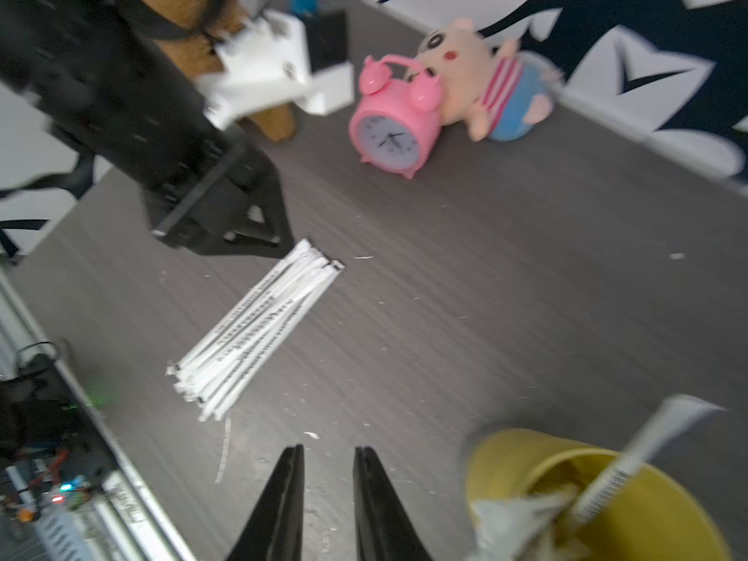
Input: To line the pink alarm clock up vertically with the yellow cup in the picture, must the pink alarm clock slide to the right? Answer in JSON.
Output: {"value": "yes"}
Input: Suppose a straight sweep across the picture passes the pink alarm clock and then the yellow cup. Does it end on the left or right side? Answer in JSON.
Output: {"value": "right"}
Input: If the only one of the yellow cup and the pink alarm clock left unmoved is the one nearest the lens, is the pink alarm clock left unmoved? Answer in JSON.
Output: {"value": "no"}
